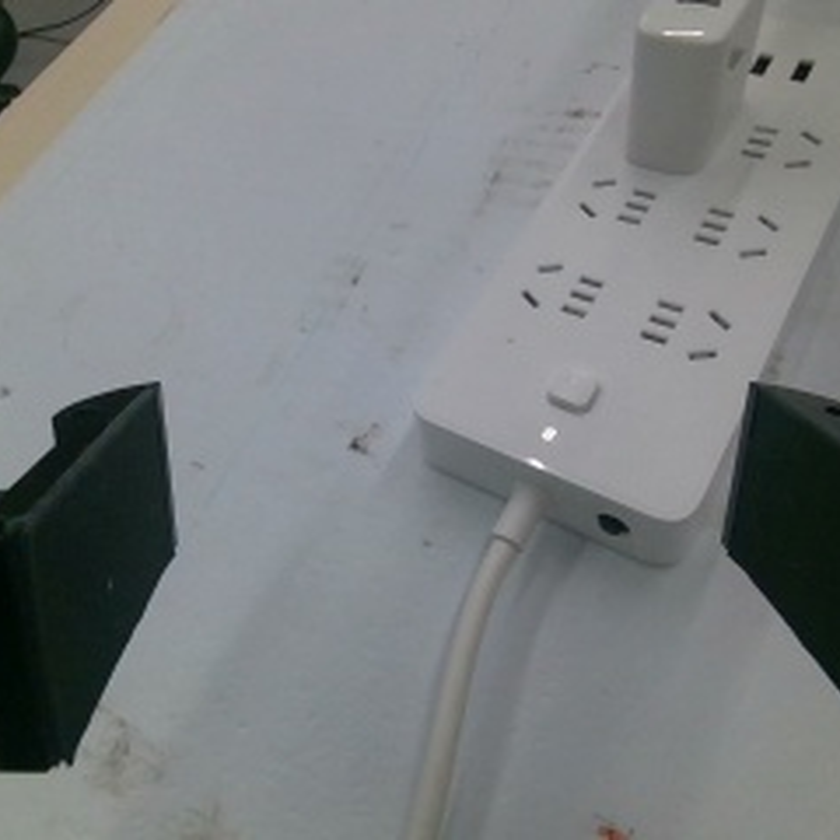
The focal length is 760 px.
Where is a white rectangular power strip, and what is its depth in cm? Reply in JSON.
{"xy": [586, 393], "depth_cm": 21.3}
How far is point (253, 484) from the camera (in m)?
0.26
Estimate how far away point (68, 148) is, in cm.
39.1
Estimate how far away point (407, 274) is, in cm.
29.4
